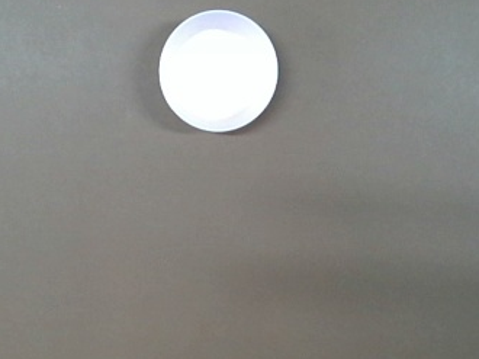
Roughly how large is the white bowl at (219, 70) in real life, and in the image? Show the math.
Physical span ≈ 12.3 cm
Edge pixels: (219, 10), (219, 131)
Span in pixels = 131 - 10 = 121 px
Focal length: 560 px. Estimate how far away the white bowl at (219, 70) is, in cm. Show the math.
Depth = focal length · physical span / span in pixels = 560 · 12.3 / 121 = 56.9 cm
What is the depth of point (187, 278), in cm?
64.9
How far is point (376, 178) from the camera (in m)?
0.631
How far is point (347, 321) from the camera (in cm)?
65.7
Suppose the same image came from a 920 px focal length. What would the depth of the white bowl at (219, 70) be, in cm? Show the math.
Depth = focal length · physical span / span in pixels = 920 · 12.3 / 121 = 93.5 cm
